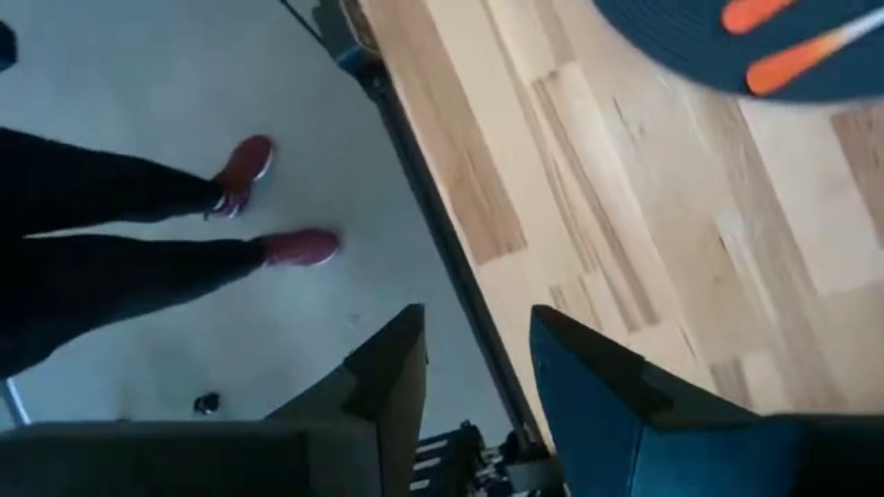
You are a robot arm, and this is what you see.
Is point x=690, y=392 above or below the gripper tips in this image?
In the image, point x=690, y=392 is below the gripper tips.
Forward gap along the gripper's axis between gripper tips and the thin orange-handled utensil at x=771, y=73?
About 9.3 in along the axis.
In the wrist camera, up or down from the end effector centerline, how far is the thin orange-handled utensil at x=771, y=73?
2.5 in up in the wrist view.
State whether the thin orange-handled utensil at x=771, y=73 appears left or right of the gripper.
Hmm, right.
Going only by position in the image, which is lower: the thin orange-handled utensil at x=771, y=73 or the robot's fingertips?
The robot's fingertips are lower in the image.
